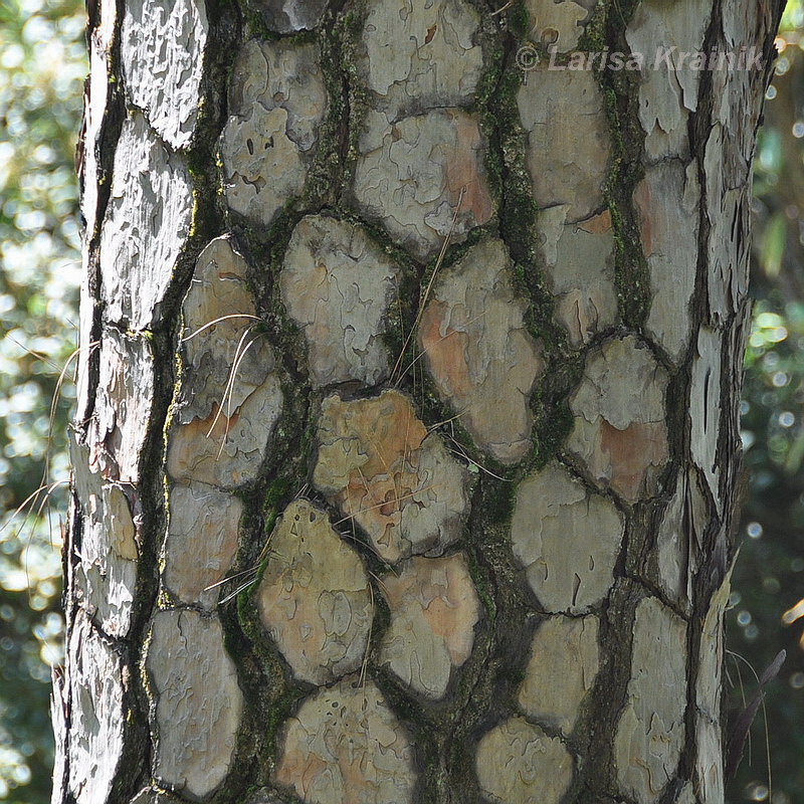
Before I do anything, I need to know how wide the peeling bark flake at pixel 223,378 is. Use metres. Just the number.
0.064
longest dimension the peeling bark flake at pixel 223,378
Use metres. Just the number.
0.170
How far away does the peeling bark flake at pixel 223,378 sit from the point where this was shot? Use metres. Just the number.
0.984
